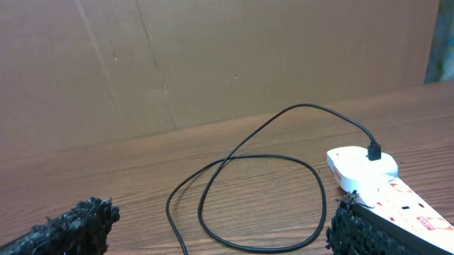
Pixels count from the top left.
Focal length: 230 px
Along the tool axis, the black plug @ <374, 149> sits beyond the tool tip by 172 mm.
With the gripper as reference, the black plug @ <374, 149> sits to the right.
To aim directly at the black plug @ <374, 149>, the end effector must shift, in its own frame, down.
